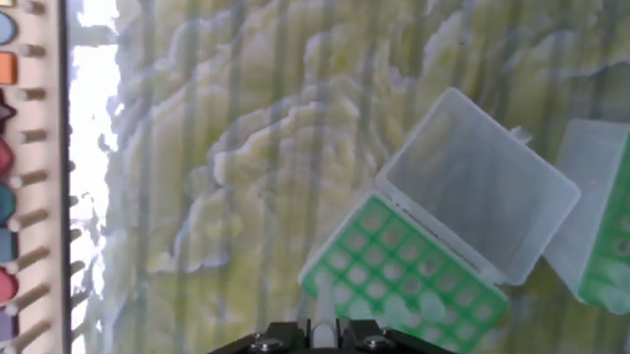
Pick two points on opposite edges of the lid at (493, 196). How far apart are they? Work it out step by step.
True size ~ 14.6 cm
Edge pixels: (414, 132), (548, 241)
Size in the image = sqrt((548 - 414)**2 + (241 - 132)**2) = 173 px
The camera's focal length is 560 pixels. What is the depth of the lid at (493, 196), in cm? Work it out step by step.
Distance from the camera = focal length * true size / size in the image = 560 * 14.6 / 173 = 47.3 cm
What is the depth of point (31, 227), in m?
0.53
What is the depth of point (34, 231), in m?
0.53
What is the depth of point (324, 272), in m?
0.39
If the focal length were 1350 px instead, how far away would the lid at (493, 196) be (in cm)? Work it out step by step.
Distance from the camera = focal length * true size / size in the image = 1350 * 14.6 / 173 = 113.9 cm
